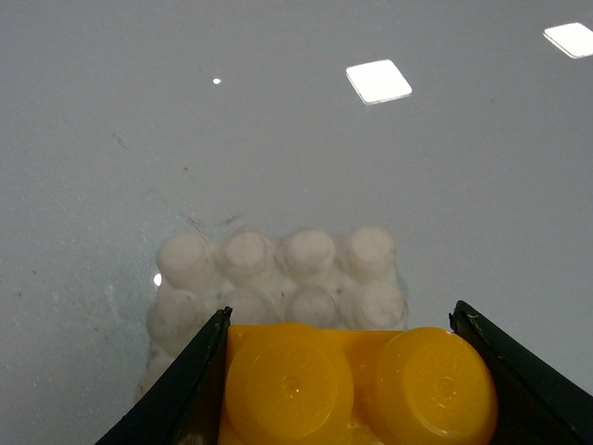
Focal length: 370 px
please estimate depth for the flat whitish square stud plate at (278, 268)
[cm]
19.1 cm.
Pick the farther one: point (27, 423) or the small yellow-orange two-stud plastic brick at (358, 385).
Point (27, 423).
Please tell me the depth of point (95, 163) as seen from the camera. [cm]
25.1 cm.
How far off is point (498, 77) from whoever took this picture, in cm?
31.3 cm.
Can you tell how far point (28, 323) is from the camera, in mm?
192 mm.
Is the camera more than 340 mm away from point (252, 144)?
No.
